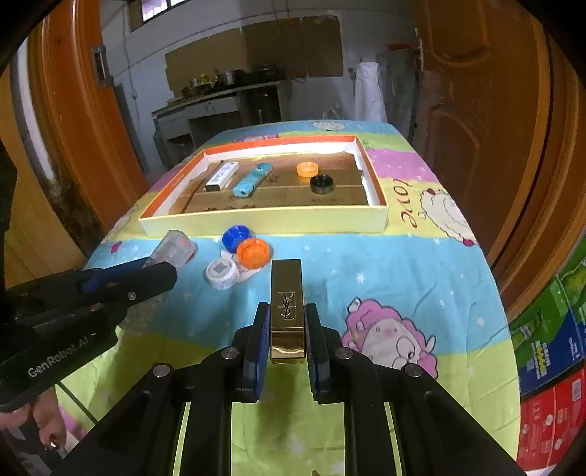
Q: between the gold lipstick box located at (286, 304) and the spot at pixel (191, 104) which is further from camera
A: The spot at pixel (191, 104).
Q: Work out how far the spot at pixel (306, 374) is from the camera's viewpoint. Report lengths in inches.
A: 5.3 in.
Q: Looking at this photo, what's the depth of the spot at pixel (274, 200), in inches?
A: 11.1 in.
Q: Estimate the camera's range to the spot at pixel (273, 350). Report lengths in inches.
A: 4.1 in.
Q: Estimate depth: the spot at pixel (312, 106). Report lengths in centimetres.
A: 184.0 cm.
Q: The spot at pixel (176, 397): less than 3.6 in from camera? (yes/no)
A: Yes.
